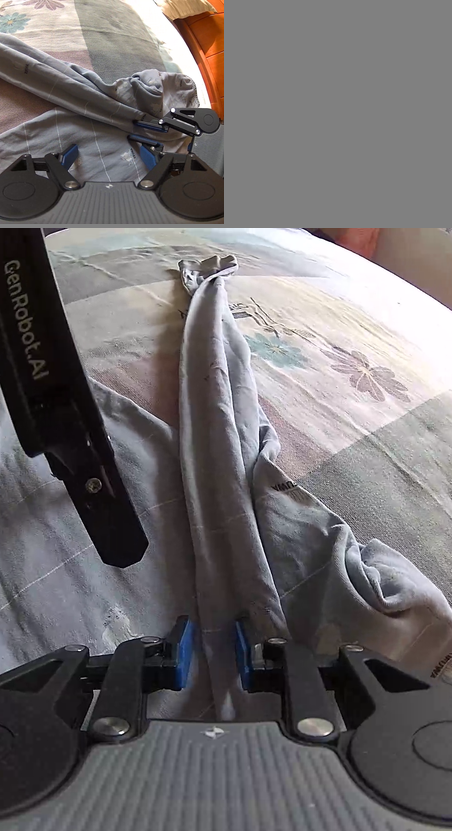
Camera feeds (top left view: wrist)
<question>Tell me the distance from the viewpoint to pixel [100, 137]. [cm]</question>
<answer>approximately 17 cm</answer>
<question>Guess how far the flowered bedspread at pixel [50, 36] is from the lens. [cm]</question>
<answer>approximately 16 cm</answer>
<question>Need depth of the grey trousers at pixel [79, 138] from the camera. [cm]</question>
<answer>approximately 15 cm</answer>
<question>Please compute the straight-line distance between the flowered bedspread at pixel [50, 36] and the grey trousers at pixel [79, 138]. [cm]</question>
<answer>approximately 17 cm</answer>
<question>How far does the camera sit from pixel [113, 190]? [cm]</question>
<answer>approximately 5 cm</answer>
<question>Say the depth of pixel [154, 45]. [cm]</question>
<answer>approximately 34 cm</answer>
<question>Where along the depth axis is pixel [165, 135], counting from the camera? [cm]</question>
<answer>approximately 25 cm</answer>
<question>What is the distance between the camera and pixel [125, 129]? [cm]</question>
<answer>approximately 20 cm</answer>
